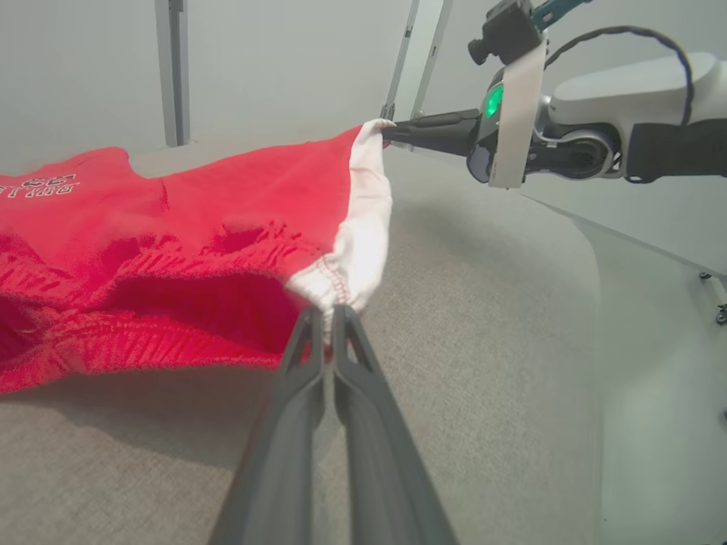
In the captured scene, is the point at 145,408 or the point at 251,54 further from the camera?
the point at 251,54

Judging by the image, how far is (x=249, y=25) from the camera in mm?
751

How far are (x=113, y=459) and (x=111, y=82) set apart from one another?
64.1cm

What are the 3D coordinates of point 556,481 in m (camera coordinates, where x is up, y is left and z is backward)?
(-0.122, -0.112, -0.216)

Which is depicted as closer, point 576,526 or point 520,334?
point 576,526

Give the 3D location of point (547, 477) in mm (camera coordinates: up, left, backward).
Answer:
(-119, -107, -217)

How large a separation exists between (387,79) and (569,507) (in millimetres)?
1429

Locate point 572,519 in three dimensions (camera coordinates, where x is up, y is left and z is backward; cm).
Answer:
(-13.3, -11.3, -19.9)

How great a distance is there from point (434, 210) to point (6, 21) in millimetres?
591

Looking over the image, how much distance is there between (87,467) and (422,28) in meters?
1.496

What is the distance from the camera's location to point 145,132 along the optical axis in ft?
2.153

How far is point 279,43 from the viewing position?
2.777 ft

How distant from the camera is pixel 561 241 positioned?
51.0 centimetres

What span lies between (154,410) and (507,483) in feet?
0.624

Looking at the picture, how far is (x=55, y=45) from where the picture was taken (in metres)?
0.477

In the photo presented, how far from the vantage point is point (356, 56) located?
114.3cm

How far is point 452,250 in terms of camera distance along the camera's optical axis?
0.425m

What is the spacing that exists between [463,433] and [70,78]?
68.2 centimetres

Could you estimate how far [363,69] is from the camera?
1.209 metres

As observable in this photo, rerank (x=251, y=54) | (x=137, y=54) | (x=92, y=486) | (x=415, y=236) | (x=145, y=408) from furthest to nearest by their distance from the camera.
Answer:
(x=251, y=54) → (x=137, y=54) → (x=415, y=236) → (x=145, y=408) → (x=92, y=486)

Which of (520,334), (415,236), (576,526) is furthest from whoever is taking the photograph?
(415,236)

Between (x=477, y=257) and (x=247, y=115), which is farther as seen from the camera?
(x=247, y=115)

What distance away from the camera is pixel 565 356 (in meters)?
0.324
